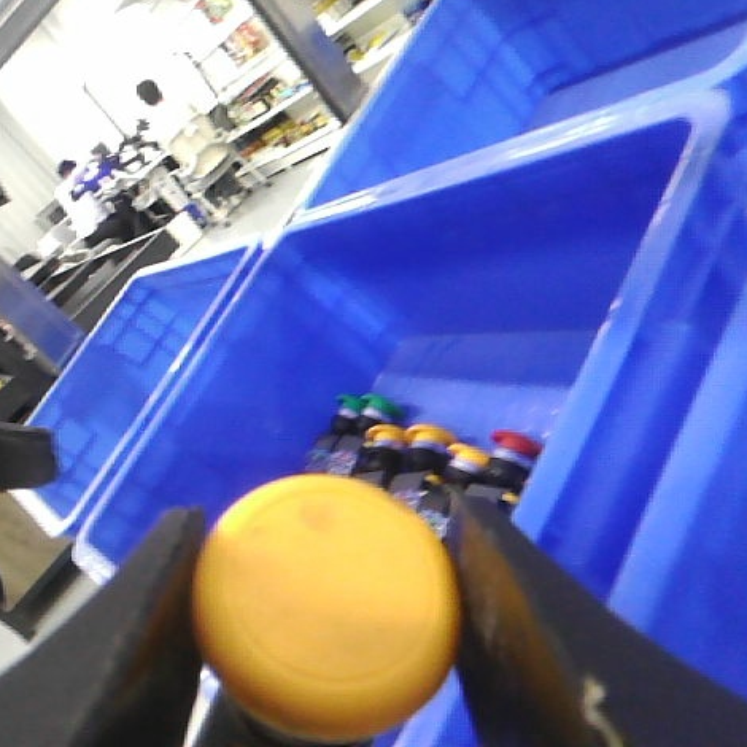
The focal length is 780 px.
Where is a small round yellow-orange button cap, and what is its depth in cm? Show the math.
Pixel: (326, 595)
Opposite edges: (194, 608), (458, 608)
Size in pixels = 458 - 194 = 264 px
Real size ≈ 3.4 cm
Depth = focal length · real size / size in pixels = 780 · 3.4 / 264 = 10.0 cm
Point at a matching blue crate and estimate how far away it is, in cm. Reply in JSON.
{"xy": [722, 580], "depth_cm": 22.5}
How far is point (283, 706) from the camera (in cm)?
9.4
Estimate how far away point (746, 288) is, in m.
0.258
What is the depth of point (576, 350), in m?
0.531
